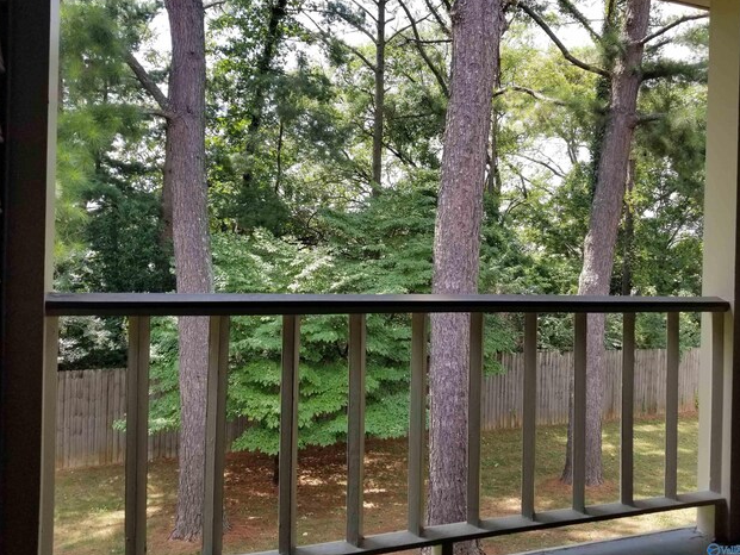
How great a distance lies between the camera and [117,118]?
5.90 m

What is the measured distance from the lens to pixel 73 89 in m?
5.61

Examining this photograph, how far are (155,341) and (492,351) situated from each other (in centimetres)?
447

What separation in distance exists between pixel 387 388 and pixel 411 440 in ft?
17.5

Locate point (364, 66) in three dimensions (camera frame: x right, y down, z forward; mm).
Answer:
(-110, -3940, 9991)

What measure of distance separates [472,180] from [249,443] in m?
3.90

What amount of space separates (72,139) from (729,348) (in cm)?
607

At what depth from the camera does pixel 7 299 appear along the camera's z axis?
111 cm

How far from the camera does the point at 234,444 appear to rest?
649 cm

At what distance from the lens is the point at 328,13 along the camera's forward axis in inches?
368

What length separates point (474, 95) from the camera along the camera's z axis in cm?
513

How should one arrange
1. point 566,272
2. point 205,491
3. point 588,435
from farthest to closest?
point 566,272 > point 588,435 > point 205,491

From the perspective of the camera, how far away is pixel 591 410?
7.00m

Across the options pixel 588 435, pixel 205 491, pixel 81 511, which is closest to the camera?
pixel 205 491

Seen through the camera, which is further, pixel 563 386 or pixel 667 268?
pixel 667 268

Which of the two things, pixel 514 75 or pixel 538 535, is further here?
pixel 514 75

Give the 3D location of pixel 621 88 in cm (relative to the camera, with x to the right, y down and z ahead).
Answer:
(343, -258, 729)

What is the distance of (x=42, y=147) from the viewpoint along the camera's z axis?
3.72 feet

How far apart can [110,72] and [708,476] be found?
6.35 metres

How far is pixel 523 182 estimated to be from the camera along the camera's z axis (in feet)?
34.5

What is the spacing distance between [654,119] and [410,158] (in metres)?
3.98

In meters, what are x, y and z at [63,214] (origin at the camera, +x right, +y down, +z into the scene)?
(-3.38, -0.69, 5.96)

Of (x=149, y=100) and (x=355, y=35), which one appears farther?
(x=355, y=35)
